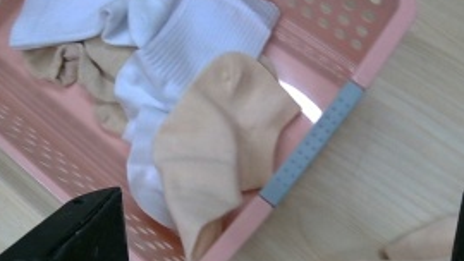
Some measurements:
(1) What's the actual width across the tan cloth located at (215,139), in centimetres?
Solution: About 7cm, judging by the image.
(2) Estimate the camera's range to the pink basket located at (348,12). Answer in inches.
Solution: 10in from the camera.
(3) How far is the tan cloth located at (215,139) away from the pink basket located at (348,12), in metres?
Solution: Estimated: 0.12m.
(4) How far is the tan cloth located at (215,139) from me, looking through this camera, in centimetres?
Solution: It's about 24cm away.
